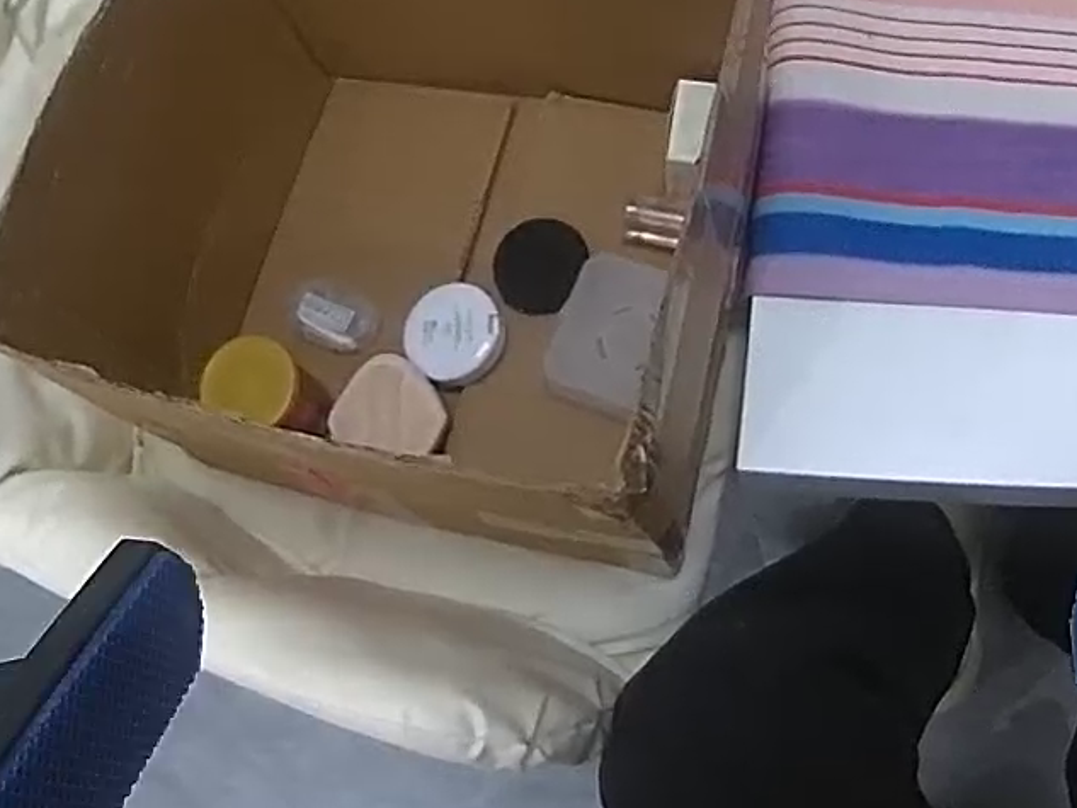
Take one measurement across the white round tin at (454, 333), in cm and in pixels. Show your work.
Real size: about 5.8 cm
Edges: (417, 371), (491, 296)
Size in the image = sqrt((491 - 417)^2 + (371 - 296)^2) = 105 px
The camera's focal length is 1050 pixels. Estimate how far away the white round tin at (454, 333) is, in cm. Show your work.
Depth = focal length * real size / size in the image = 1050 * 5.8 / 105 = 58.0 cm
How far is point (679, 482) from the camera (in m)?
0.446
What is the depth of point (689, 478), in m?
0.478
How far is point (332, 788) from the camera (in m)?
0.873
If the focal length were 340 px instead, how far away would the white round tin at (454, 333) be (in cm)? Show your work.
Depth = focal length * real size / size in the image = 340 * 5.8 / 105 = 18.8 cm
